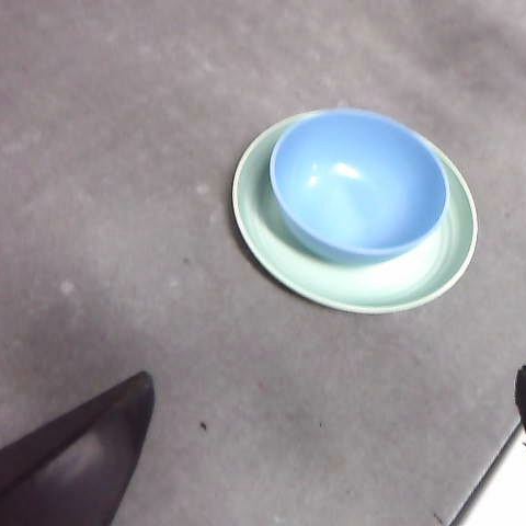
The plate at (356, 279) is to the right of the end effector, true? Yes
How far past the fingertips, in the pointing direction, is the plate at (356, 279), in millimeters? About 253 millimeters
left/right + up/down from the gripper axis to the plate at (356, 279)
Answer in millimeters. Right: 14 millimeters, down: 76 millimeters
